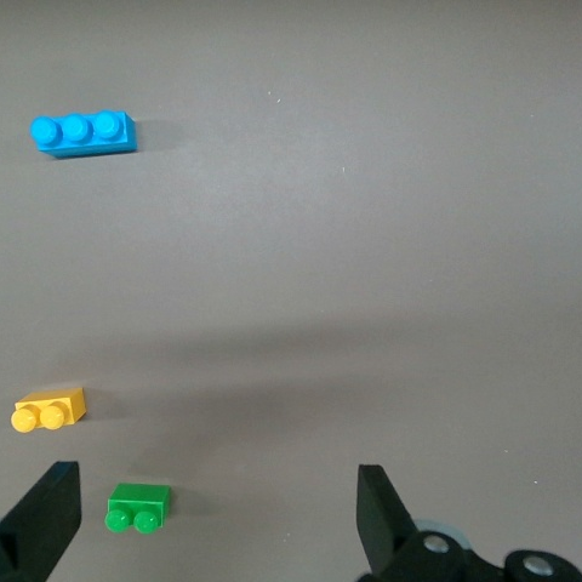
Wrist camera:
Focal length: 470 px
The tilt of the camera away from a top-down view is 7°.
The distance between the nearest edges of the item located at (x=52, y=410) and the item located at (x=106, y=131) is 25.2 cm.
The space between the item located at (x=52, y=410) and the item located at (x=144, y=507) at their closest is 9.4 cm.
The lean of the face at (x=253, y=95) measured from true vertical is 90°.
